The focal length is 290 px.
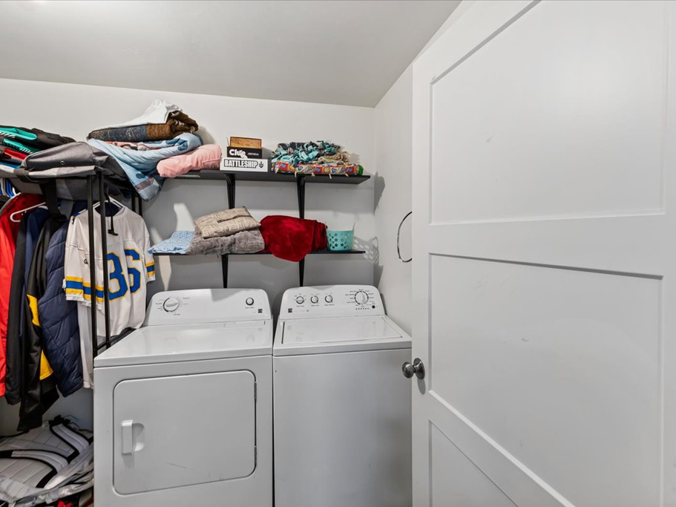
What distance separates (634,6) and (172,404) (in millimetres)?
1779

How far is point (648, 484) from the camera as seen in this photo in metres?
0.46

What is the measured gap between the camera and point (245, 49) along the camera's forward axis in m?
1.47

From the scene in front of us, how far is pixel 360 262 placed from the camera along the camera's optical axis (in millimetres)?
2172

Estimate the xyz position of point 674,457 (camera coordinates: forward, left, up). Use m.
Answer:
(0.42, -0.48, -0.29)

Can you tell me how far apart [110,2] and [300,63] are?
2.68ft

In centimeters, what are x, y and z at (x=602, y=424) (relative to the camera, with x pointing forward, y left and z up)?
(52, -47, -30)

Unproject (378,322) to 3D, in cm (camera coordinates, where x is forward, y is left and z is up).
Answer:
(178, -24, -42)

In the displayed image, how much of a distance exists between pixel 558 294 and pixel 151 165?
1.91 metres

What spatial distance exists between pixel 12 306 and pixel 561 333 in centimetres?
209

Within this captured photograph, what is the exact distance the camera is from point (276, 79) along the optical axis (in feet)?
5.75

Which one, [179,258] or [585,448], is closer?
[585,448]

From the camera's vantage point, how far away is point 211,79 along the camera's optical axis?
1.75m

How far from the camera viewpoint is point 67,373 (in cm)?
144

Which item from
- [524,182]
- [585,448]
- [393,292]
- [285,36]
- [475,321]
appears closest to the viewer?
[585,448]

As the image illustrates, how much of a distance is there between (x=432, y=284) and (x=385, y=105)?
1.45 m

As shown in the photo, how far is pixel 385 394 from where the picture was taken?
145cm

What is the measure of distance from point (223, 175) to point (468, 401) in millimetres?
1698

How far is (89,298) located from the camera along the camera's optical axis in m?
1.45

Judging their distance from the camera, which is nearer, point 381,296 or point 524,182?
point 524,182

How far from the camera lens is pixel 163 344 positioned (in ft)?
4.65

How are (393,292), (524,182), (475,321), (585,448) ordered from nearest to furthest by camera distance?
(585,448) < (524,182) < (475,321) < (393,292)

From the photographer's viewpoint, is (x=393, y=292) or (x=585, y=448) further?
(x=393, y=292)
